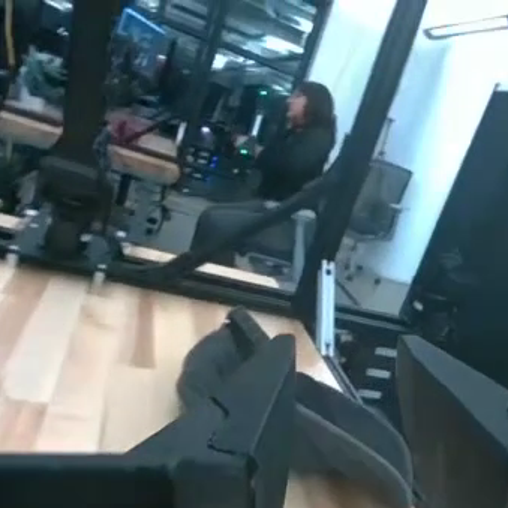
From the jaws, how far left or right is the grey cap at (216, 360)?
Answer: left 10.0 cm
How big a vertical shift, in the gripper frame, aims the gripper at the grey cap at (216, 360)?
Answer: down 19.0 cm
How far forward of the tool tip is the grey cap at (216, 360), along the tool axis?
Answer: 32.8 cm
